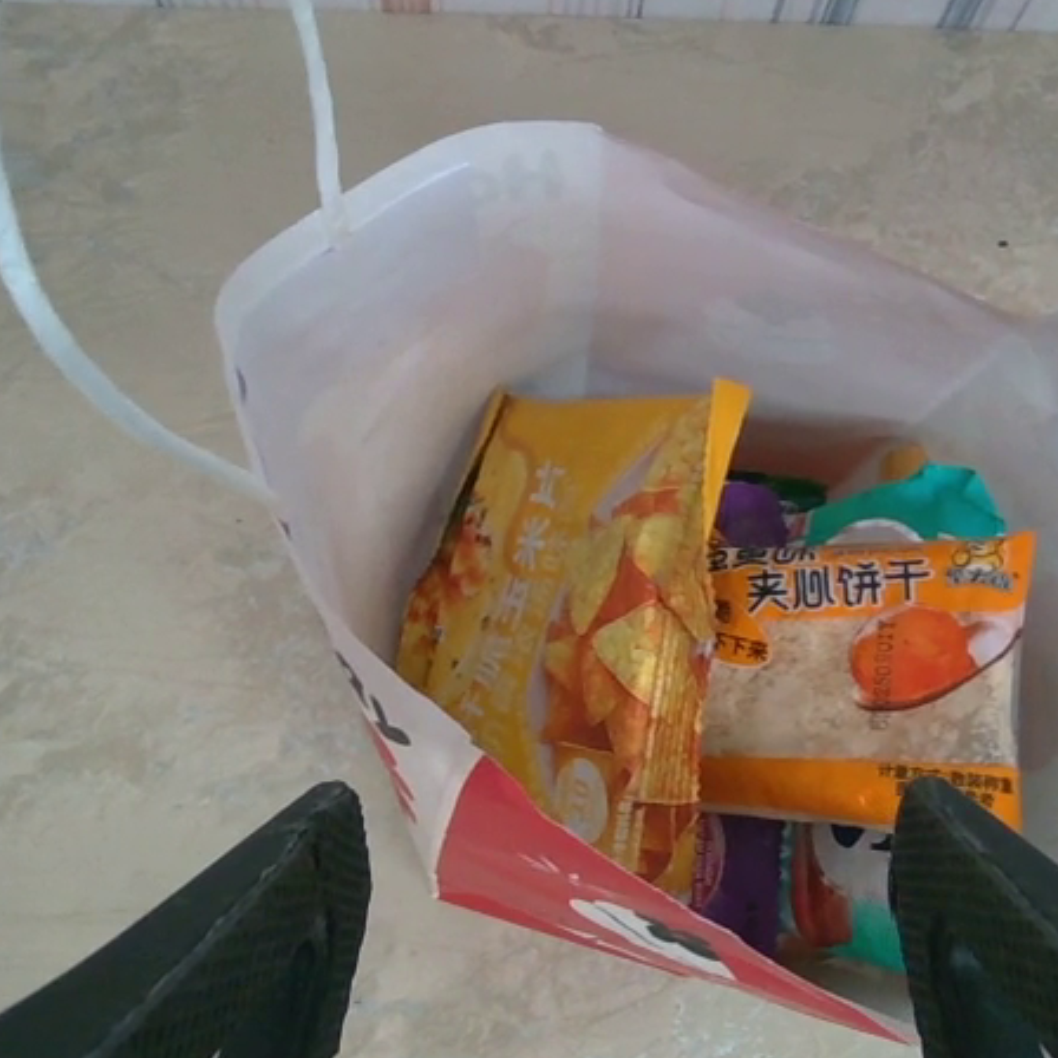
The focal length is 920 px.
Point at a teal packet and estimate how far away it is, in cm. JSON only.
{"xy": [943, 501], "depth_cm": 25.1}
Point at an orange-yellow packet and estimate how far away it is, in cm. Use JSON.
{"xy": [865, 671], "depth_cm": 22.5}
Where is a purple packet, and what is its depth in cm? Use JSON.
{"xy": [738, 872], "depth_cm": 24.4}
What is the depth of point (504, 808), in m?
0.172
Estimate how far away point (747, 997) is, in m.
0.385
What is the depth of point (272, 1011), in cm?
7.9
